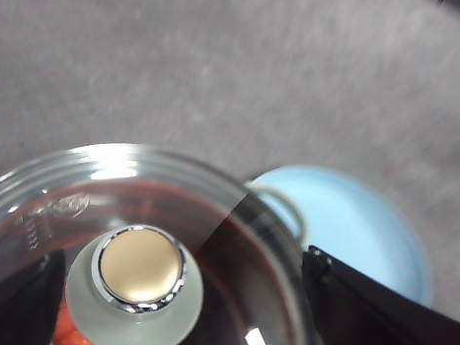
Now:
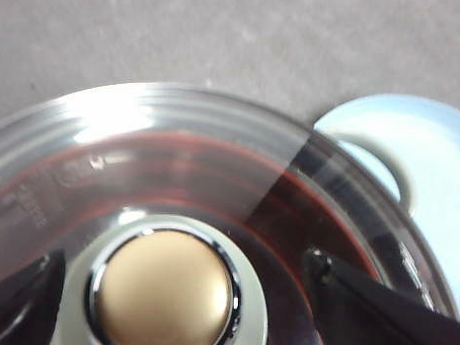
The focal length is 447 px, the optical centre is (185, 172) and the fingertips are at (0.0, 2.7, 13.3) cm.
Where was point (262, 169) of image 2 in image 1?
[209, 215]
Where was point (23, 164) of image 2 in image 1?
[32, 196]
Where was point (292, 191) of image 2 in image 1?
[232, 234]
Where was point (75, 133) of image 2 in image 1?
[72, 176]
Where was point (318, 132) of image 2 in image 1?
[253, 191]
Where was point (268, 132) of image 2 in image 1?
[213, 186]
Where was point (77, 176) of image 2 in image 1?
[67, 210]
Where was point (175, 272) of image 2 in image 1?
[149, 252]
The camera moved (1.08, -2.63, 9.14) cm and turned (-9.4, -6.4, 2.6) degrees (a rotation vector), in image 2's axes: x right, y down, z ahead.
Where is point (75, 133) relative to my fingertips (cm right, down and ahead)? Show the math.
In image 1: (72, 176)
Lens distortion: small
Corrected for the turn = (72, 176) rotated by (9.4, 6.4, -2.6) degrees = (122, 107)
Disparity in x = 122 - 75 = 47 px
Pixels from centre = 122 - 185 = -63 px
Depth = (focal length × move right - pixels from centre × move ahead) / disparity = (447 × 1.08 - (-63) × 9.14) / 47 = (482.76 - (-575.82)) / 47 = 1058.58 / 47 = 22.5 cm
Right of the camera = (x - centre x) × depth / focal length = (75 - 185) × 22.5 / 447 = -5.5 cm
Down from the camera = (y - centre y) × depth / focal length = (133 - 172) × 22.5 / 447 = -2.0 cm
From the fingertips = (right, down, depth) - fingertips = (-5.5, -2.0, 22.5) - (0.0, 2.7, 13.3) = (-5.5, -4.7, 9.2) cm
If I closed now, would that point be between the fingertips? no
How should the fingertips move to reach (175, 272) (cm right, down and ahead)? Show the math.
In image 1: (149, 252)
Lens distortion: small
Corrected for the turn = (149, 252) rotated by (9.4, 6.4, -2.6) degrees = (201, 178)
Disparity in y = 178 - 272 = -94 px
Pixels from centre = 178 - 172 = 6 px
Depth = (focal length × move down - pixels from centre × move ahead) / disparity = (447 × (-2.63) - 6 × 9.14) / (-94) = (-1175.61 - 54.84) / (-94) = -1230.45 / (-94) = 13.1 cm
Right of the camera = (x - centre x) × depth / focal length = (175 - 185) × 13.1 / 447 = -0.3 cm
Down from the camera = (y - centre y) × depth / focal length = (272 - 172) × 13.1 / 447 = 2.9 cm
From the fingertips = (right, down, depth) - fingertips = (-0.3, 2.9, 13.1) - (0.0, 2.7, 13.3) = (-0.3, 0.2, -0.2) cm
If I closed now, would that point be between the fingertips? yes
